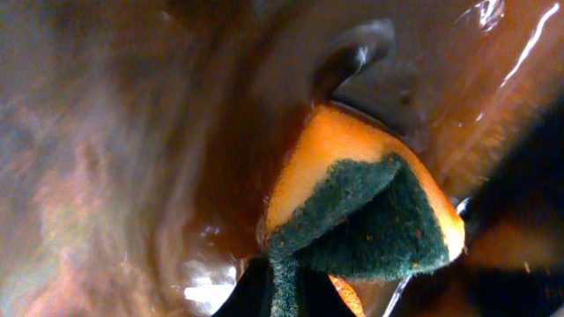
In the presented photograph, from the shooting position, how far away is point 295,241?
0.242ft

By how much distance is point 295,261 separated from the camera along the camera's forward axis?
0.076m

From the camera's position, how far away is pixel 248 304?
0.059m

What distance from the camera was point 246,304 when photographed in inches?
2.32

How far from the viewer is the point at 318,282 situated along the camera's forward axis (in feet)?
0.221

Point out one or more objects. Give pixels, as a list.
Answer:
- sponge (361, 202)
